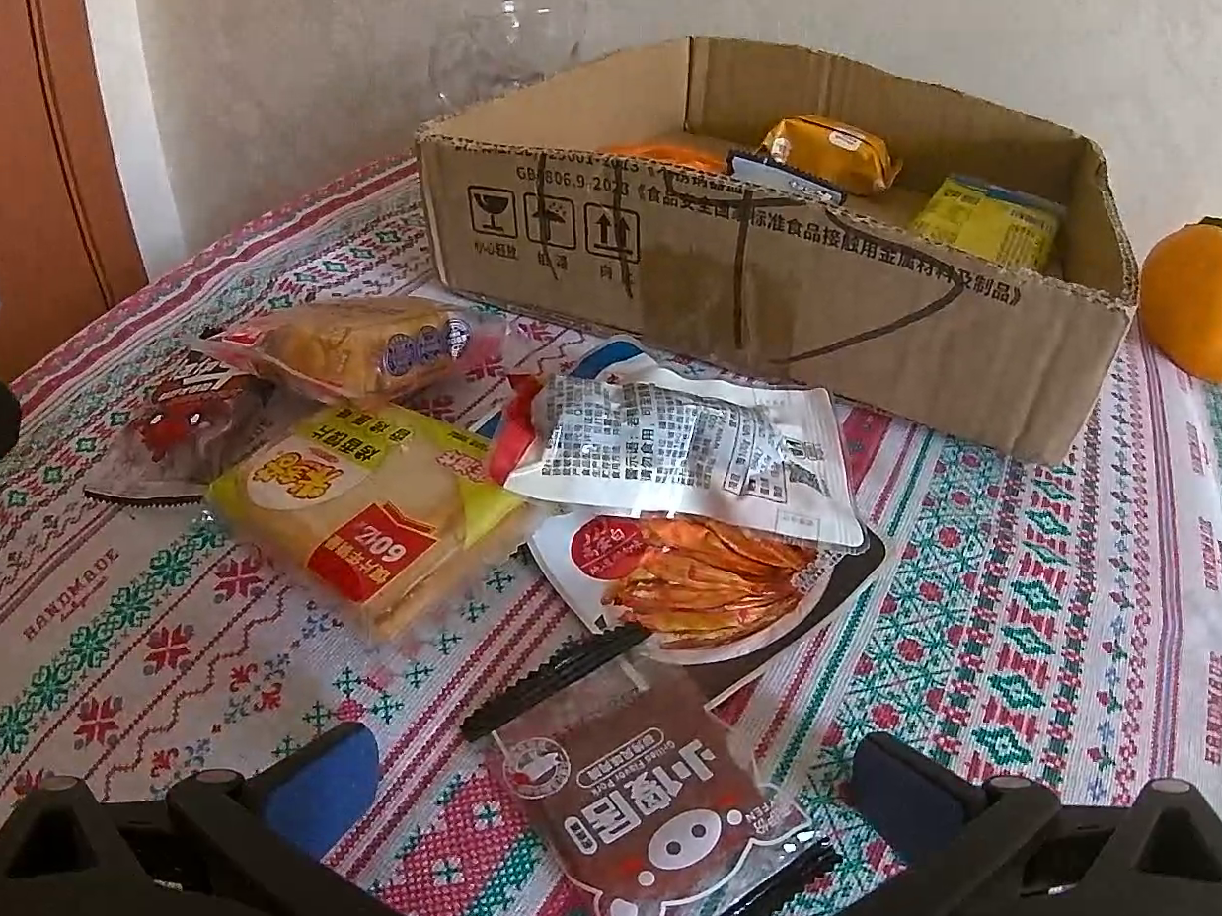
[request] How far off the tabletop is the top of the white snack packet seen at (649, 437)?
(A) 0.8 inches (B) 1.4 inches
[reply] B
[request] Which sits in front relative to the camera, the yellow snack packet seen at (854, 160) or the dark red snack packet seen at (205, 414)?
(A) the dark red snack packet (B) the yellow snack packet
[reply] A
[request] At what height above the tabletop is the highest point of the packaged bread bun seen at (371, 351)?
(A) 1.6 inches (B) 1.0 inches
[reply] A
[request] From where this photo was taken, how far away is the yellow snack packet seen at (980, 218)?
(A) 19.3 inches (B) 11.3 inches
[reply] B
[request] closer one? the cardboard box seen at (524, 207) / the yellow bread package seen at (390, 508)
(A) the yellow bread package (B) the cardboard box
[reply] A
